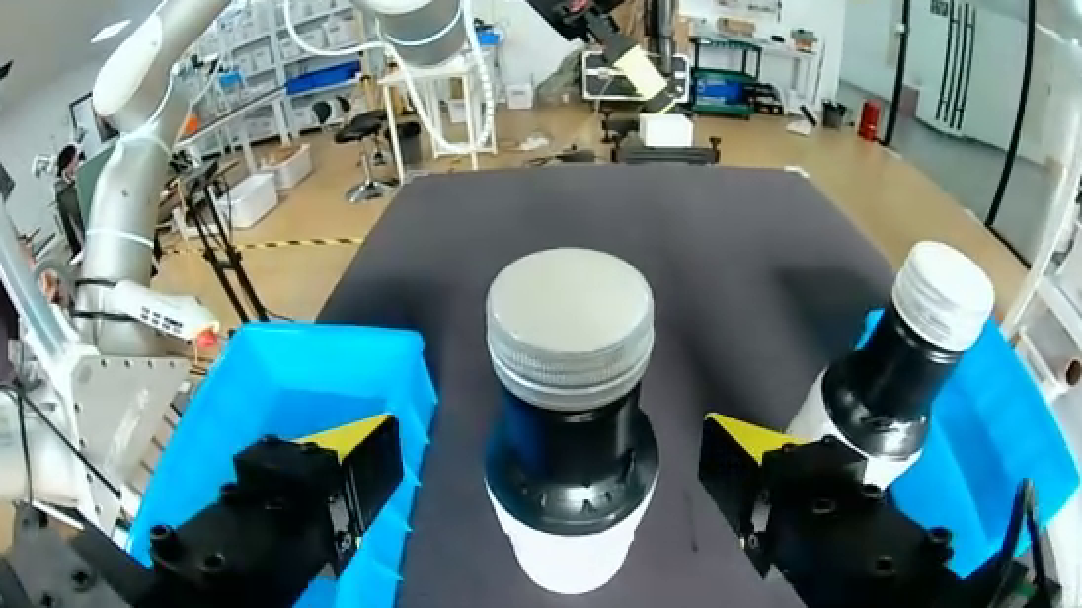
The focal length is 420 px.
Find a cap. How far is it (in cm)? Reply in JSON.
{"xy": [567, 308], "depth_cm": 9.2}
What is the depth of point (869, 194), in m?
2.349
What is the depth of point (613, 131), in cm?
281.9
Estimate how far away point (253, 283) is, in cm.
169.4
